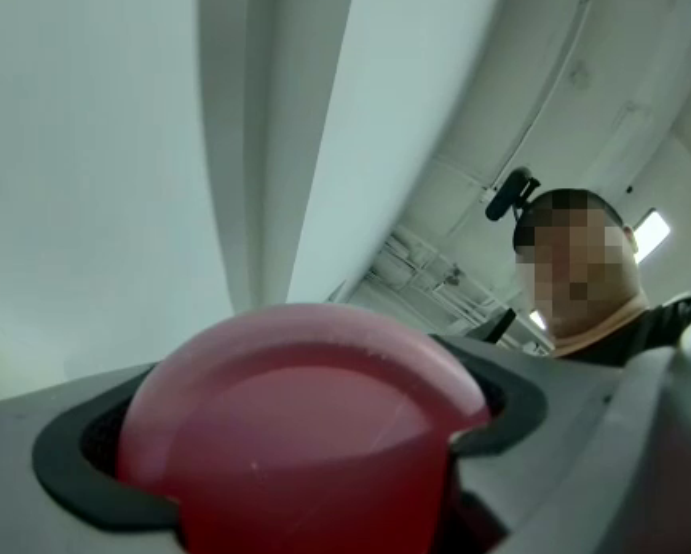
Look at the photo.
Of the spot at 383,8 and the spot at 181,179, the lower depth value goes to the spot at 383,8.
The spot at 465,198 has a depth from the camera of 1921 mm.
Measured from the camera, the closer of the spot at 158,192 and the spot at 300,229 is the spot at 158,192.
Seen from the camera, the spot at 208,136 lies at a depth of 375 mm.
